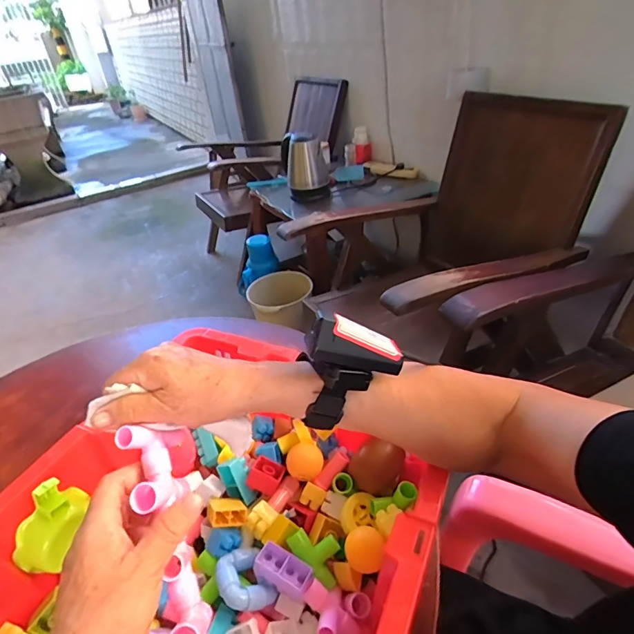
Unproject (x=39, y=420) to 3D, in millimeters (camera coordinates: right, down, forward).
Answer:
(-444, 165, 702)

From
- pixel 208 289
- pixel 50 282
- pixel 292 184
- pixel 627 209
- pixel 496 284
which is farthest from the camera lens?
pixel 50 282

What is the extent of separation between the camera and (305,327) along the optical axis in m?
1.25

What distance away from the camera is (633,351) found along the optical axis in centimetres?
93.0

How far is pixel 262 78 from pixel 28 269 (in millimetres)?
1457

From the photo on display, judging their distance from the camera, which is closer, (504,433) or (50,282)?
(504,433)

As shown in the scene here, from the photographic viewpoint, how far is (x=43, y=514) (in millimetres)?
386

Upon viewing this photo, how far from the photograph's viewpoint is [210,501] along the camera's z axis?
1.460 ft

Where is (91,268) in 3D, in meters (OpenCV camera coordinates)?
(-1.072, -0.231, 2.087)

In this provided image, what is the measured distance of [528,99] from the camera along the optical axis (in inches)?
40.38

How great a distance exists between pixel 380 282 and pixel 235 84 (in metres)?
1.67

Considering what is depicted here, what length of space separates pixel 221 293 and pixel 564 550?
5.113 feet

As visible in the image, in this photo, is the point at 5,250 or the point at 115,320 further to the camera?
the point at 5,250

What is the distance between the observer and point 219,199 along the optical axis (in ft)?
6.61

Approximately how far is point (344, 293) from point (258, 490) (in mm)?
868

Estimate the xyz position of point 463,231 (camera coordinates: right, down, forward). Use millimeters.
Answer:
(418, -245, 1251)

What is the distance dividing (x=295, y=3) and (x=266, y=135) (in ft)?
2.11

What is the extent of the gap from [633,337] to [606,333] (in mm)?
52

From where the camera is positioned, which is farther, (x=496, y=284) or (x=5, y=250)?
(x=5, y=250)

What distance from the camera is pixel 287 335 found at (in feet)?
2.59

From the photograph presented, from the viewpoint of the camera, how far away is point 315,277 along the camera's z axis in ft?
5.41

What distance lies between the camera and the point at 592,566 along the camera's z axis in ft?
1.37

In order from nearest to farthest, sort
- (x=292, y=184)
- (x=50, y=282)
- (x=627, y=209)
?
(x=627, y=209), (x=292, y=184), (x=50, y=282)
